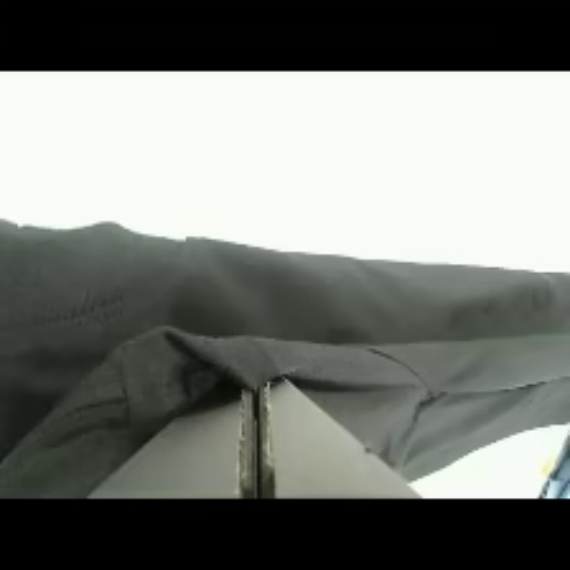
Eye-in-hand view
which is deeper the point at <212, 133> or the point at <400, 207>
point at <400, 207>
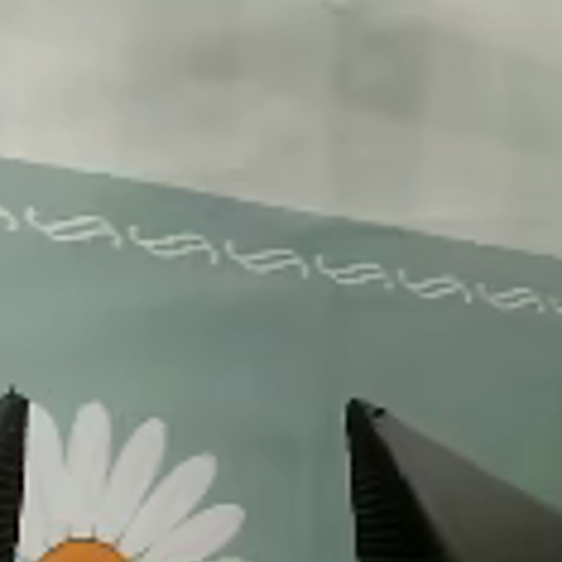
which is deeper the point at <69, 242> or the point at <458, 69>
point at <458, 69>
